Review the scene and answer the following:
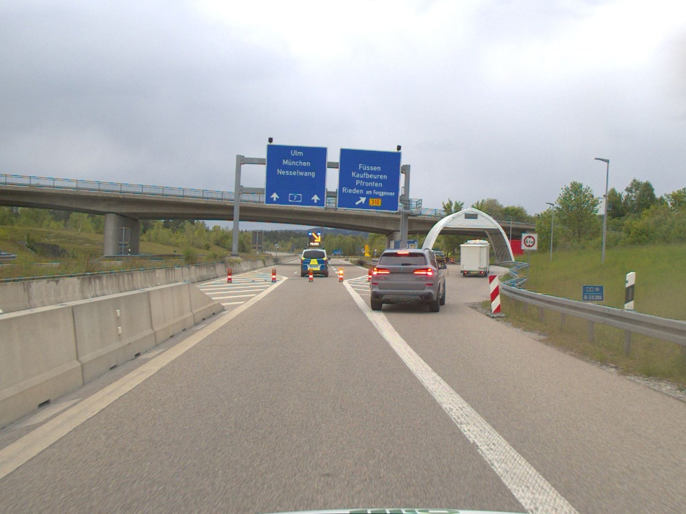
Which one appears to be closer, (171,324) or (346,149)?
(171,324)

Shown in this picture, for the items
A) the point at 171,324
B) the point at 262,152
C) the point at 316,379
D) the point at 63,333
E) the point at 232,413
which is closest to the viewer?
the point at 232,413

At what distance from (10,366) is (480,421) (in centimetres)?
431

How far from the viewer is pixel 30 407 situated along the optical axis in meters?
6.57

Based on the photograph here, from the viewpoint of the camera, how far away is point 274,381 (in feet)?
28.0

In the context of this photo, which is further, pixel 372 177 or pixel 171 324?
pixel 372 177

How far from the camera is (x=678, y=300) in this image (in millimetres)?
19648

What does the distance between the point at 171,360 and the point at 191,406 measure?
3.32 m

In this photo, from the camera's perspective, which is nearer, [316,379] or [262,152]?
[316,379]

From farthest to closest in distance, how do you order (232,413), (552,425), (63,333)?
(63,333) → (232,413) → (552,425)

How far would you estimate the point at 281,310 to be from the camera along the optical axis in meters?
19.6

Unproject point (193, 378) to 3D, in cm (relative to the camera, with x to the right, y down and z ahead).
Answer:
(-186, 144, 871)

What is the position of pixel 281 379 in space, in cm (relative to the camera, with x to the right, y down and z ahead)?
(-77, 145, 862)

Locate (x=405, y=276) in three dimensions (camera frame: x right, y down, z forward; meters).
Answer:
(1.71, 0.49, 18.84)

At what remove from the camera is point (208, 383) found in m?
8.40

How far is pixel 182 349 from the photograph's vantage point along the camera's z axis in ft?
37.4

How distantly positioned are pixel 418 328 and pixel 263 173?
1816 inches

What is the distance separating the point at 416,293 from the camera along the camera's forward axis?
18.6 metres

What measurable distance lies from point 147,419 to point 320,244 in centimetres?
4263

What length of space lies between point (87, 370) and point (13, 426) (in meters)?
2.03

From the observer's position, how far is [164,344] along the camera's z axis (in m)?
12.0

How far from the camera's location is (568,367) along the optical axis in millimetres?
9743

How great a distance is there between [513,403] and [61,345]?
489cm
